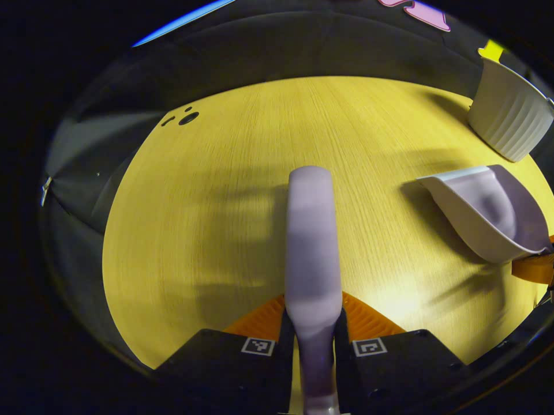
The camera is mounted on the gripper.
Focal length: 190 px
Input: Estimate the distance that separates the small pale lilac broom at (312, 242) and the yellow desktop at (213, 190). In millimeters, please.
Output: 159
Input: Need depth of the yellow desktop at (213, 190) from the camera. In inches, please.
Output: 8.9
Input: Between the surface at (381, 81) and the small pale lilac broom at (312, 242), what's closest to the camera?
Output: small pale lilac broom at (312, 242)
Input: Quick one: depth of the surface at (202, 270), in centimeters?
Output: 18.0
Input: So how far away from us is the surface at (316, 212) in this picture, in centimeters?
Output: 12.6
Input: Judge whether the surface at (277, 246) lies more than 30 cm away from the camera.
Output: No
